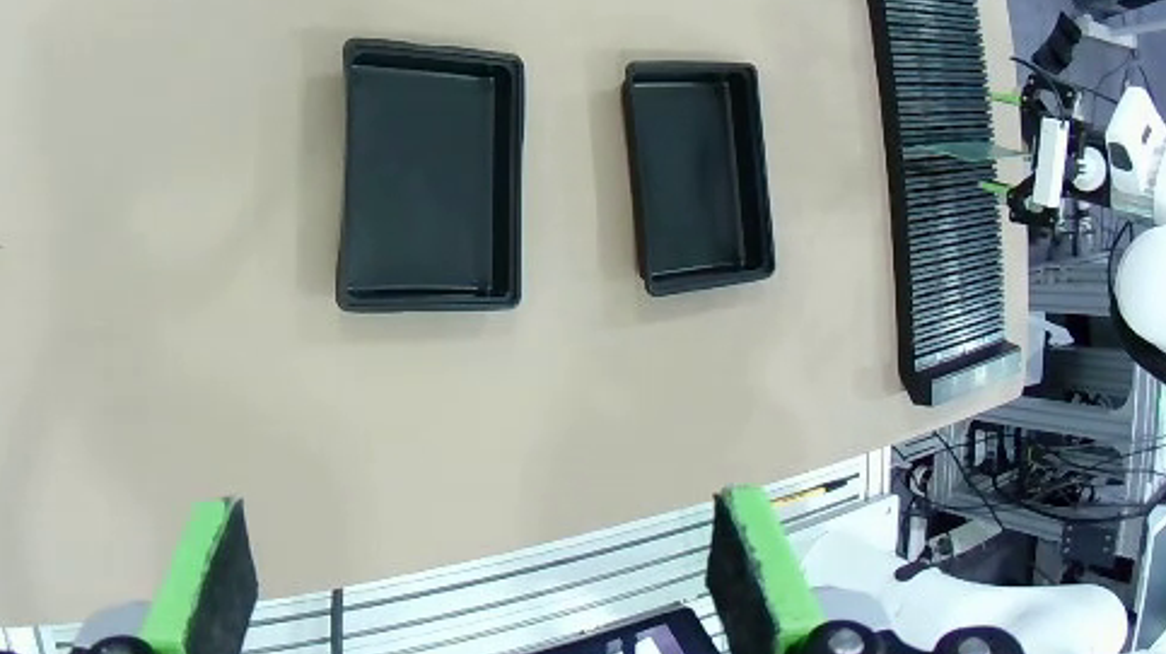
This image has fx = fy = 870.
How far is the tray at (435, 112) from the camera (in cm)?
65.0
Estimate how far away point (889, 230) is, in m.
0.839
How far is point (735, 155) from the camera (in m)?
0.752
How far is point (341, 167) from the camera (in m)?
0.618
